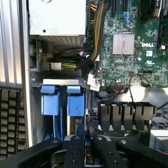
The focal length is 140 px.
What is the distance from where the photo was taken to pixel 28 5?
147 mm

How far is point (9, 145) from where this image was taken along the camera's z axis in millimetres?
317

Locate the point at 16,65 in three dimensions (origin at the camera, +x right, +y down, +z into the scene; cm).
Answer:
(-16.2, -4.5, 32.1)

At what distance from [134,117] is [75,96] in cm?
13.5

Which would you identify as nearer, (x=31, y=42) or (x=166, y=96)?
(x=31, y=42)

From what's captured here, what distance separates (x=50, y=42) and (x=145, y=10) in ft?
0.603

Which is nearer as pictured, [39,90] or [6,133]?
[39,90]

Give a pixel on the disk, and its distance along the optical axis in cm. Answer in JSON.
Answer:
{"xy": [80, 105], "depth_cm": 17.6}

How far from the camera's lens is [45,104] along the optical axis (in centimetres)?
17.3

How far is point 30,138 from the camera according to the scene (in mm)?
167

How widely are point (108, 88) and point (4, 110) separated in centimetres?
24.5

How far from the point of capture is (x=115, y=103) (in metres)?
0.262

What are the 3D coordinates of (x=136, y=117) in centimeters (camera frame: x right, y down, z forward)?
(9.4, 5.9, 24.9)

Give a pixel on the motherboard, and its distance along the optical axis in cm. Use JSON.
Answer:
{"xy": [138, 45], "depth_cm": 30.5}

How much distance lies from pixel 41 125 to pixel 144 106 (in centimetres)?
17.9

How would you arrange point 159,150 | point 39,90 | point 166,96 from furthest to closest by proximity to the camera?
point 166,96
point 159,150
point 39,90

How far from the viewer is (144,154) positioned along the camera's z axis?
8.6 centimetres

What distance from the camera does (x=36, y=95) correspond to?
181 mm

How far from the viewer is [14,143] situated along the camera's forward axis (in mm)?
314
